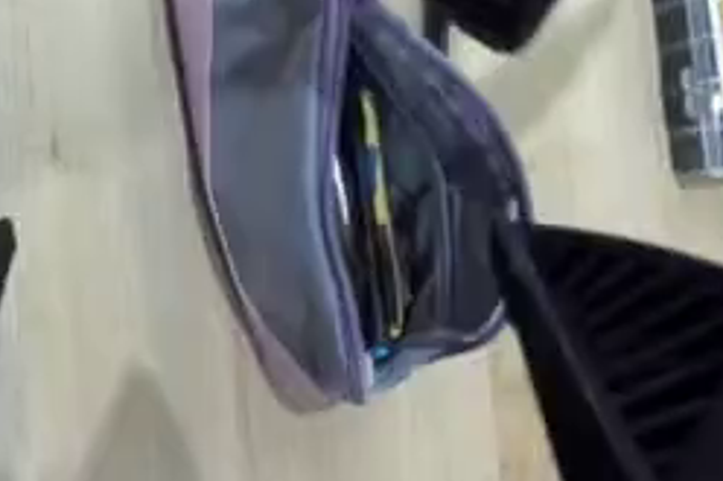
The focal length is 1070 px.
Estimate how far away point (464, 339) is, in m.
0.452
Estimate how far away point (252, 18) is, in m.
0.449
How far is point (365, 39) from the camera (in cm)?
43.8
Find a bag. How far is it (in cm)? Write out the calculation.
Location: (377, 97)
Endpoints: (202, 203), (464, 81)
Apparent size = sqrt((464 - 202)^2 + (203 - 81)^2) = 289 px
Real size ≈ 12.7 cm
Distance = focal length * real size / apparent size = 1070 * 12.7 / 289 = 47.0 cm
